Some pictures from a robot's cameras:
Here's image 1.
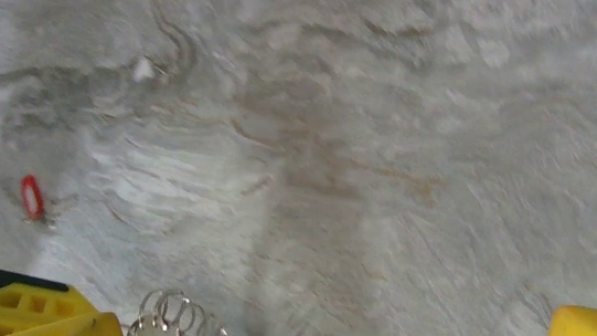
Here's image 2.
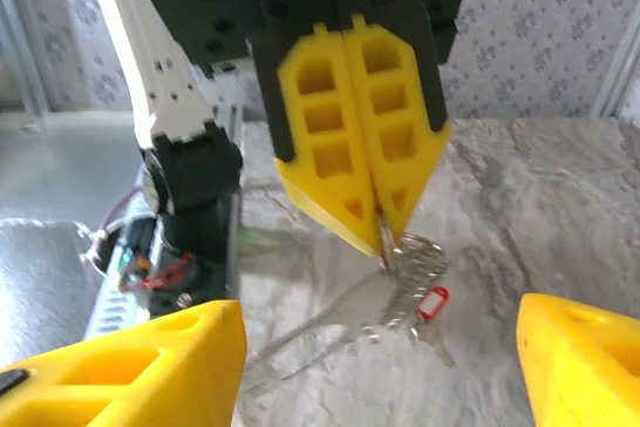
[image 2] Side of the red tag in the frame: right.
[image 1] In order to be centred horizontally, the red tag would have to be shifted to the right.
